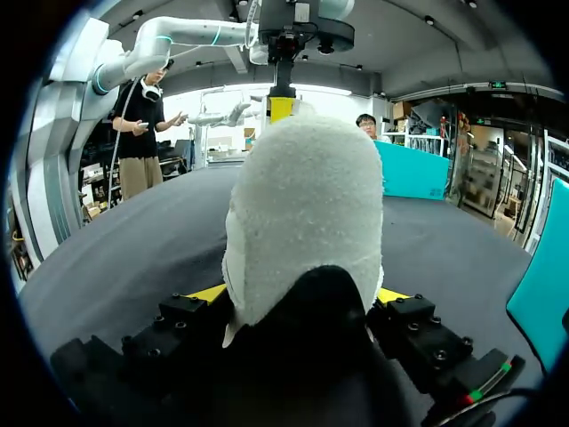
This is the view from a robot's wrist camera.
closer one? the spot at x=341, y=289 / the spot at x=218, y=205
the spot at x=341, y=289
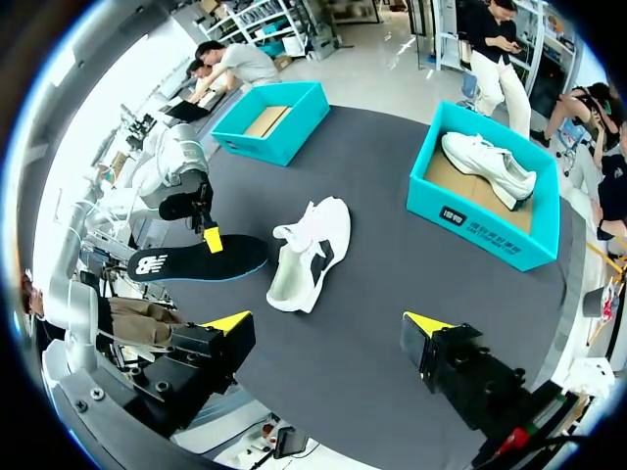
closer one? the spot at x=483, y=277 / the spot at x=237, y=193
the spot at x=483, y=277
